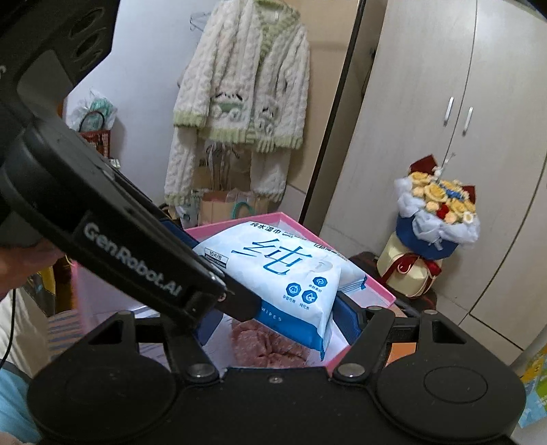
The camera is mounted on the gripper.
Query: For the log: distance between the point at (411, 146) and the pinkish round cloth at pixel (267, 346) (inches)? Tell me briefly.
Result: They're about 32.0 inches apart.
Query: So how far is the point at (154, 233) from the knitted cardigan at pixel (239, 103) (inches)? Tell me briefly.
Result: I get 37.1 inches.
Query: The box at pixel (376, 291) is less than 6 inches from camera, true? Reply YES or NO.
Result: NO
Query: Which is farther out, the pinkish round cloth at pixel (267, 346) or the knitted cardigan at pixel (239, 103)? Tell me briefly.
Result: It's the knitted cardigan.
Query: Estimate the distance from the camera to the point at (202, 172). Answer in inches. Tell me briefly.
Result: Around 57.8 inches.
